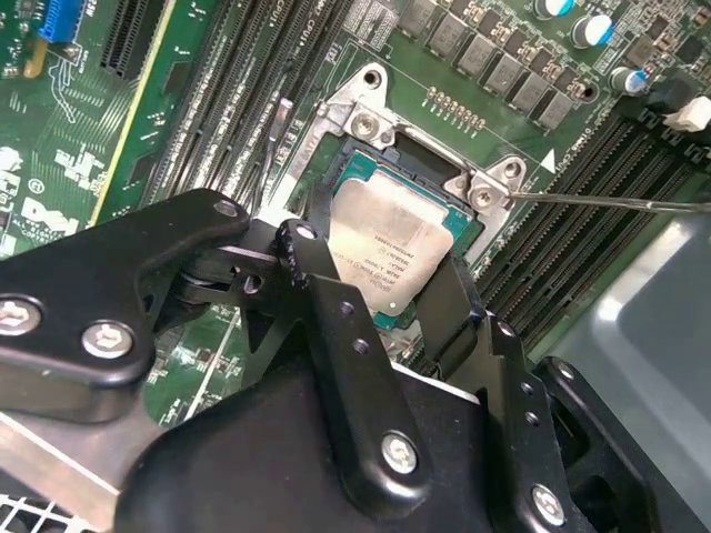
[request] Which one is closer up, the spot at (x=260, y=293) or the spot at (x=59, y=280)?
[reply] the spot at (x=59, y=280)
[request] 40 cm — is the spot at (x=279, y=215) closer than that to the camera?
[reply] yes
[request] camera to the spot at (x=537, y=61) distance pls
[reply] around 13.5 cm
